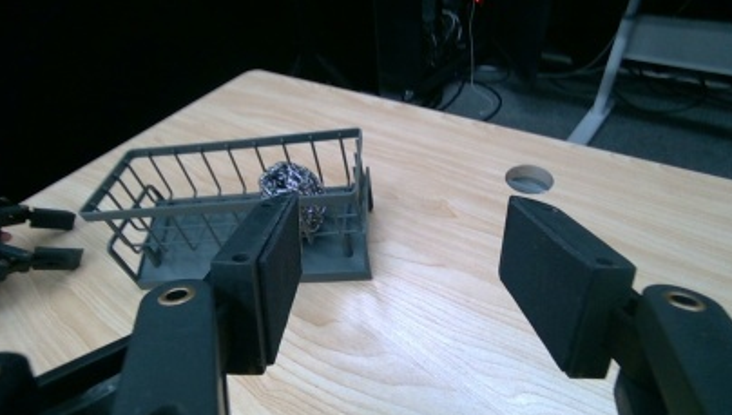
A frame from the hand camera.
Distance from the basket at <225, 211> to the ball at <288, 182>?
5.4cm.

Check if the spot at pixel <712, 69> is closer to camera than the ball at <288, 182>.
No.

For the log: distance between the spot at pixel <236, 82> and the spot at pixel <577, 187>?
58.0cm.

Could you estimate how far the spot at pixel <77, 238> is from the camera?
45.7cm.

depth of the spot at pixel <450, 321>
31.6cm.

Report the depth value at the basket at <225, 211>.
30.6cm.

Could you estimate how far the spot at pixel <709, 113> is from the camera?
149.6cm.

Find the real distance, not the image one, between the spot at pixel <712, 69> and the spot at pixel <709, 113>.
30.3cm.

